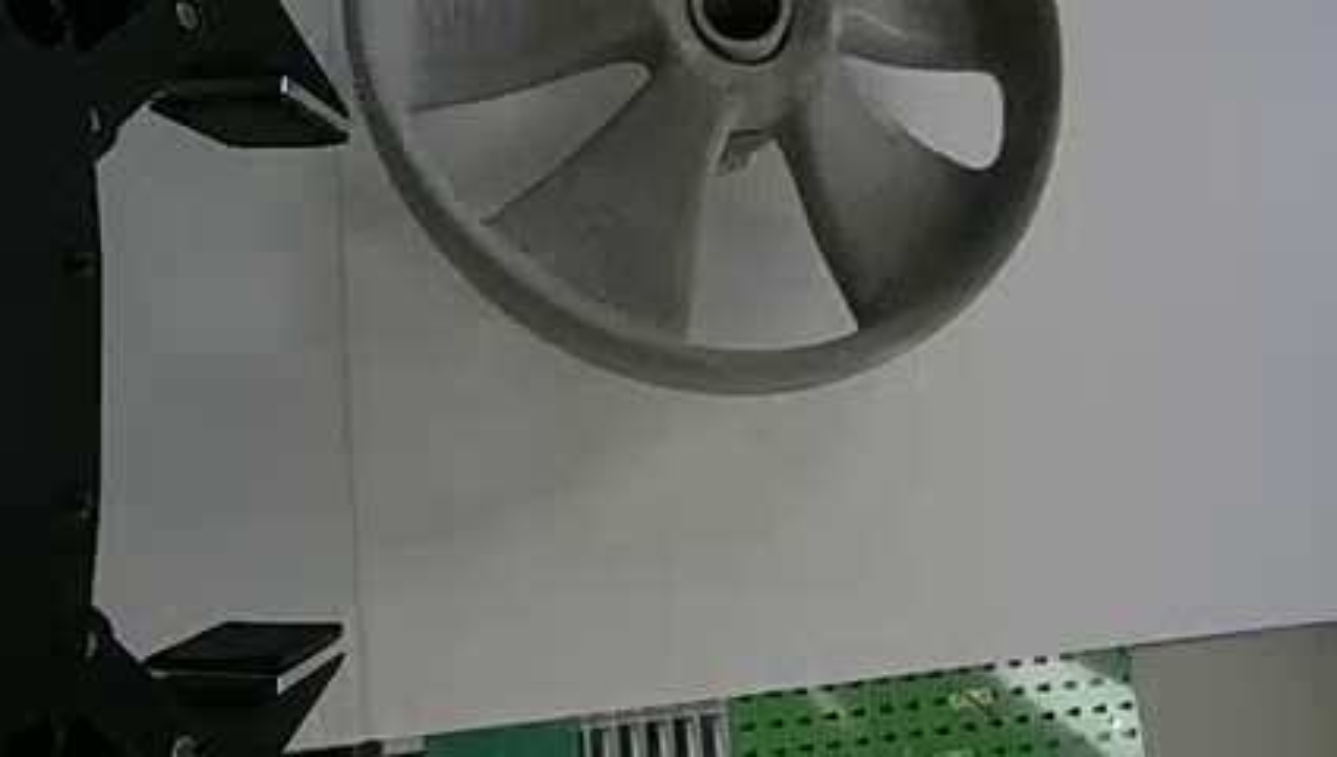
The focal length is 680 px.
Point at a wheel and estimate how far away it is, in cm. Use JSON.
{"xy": [578, 260], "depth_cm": 26.1}
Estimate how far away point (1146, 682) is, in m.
1.24
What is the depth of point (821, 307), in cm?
36.6
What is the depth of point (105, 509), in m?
0.34
